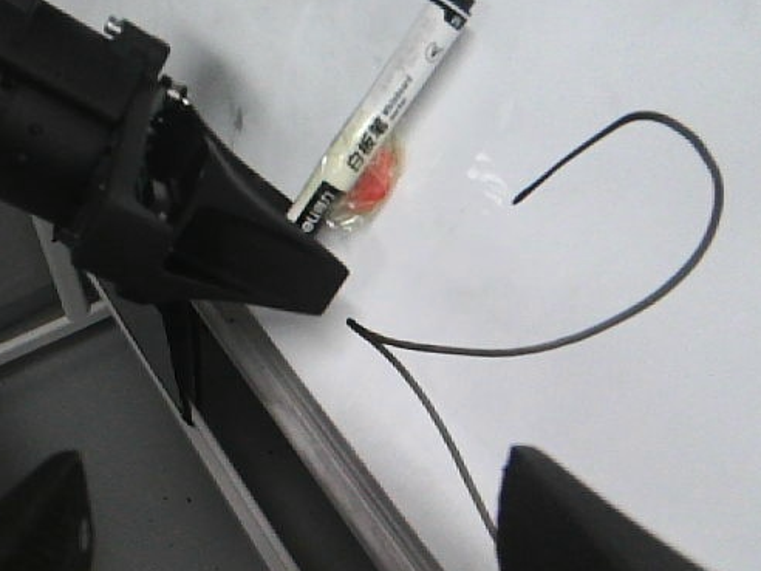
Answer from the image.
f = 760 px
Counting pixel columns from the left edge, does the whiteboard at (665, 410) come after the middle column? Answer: yes
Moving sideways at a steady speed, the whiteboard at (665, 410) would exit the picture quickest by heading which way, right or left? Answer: right
